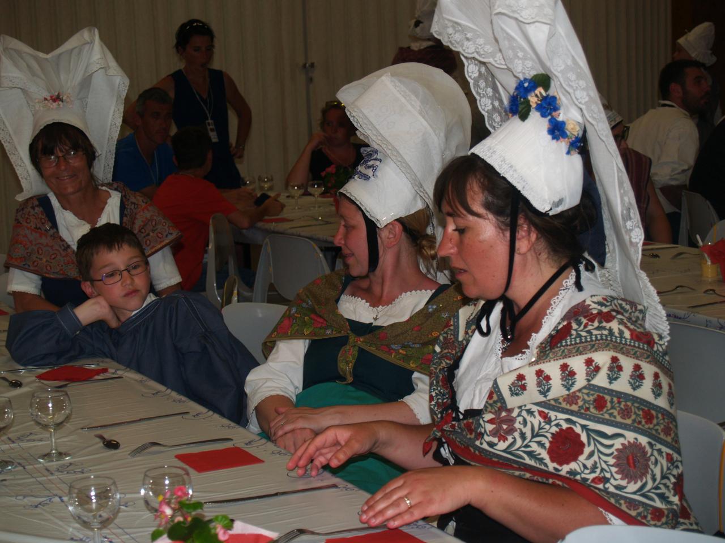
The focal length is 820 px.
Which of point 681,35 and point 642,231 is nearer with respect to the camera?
point 642,231

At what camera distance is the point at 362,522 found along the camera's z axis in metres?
1.48

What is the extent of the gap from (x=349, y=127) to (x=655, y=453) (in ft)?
17.7

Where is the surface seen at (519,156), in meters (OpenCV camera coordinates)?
(0.33, -0.24, 1.70)

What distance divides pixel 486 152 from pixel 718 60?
7570mm

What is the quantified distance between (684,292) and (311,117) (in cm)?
560

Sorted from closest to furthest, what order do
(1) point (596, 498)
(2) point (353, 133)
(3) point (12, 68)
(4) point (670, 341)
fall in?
(1) point (596, 498)
(4) point (670, 341)
(3) point (12, 68)
(2) point (353, 133)

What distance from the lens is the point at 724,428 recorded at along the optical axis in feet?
5.65

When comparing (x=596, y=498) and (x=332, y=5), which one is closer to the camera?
(x=596, y=498)

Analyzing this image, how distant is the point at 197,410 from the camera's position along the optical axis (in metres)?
2.18

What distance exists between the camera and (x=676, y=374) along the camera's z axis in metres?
2.59

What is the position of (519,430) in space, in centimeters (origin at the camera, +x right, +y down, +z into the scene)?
(31, 32, 162)

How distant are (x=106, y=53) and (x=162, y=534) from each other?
2.78 meters

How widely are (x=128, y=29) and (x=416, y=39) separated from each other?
260 cm

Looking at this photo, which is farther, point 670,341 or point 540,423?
point 670,341

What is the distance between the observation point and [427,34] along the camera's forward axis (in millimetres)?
6484

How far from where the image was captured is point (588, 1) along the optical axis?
879 cm

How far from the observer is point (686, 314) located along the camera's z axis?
282cm

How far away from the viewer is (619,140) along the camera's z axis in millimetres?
4863

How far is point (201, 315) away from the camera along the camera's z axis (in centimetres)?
288

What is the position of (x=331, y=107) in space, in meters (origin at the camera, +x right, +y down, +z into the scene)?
(-0.25, -1.32, 6.53)

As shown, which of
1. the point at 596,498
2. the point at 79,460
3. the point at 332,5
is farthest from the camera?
the point at 332,5

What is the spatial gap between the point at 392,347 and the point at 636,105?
784cm
